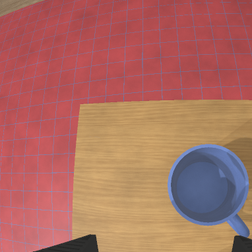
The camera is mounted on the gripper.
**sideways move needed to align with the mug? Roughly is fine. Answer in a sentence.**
For the fingers to line up with the mug, the hand should shift 59 mm right.

